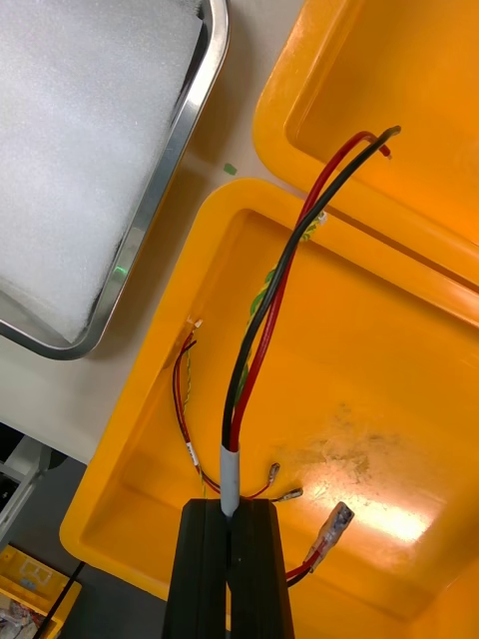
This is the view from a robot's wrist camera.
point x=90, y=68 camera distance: 233 millimeters
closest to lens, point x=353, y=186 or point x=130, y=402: point x=353, y=186
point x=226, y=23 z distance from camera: 194 millimeters
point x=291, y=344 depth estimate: 283 millimeters
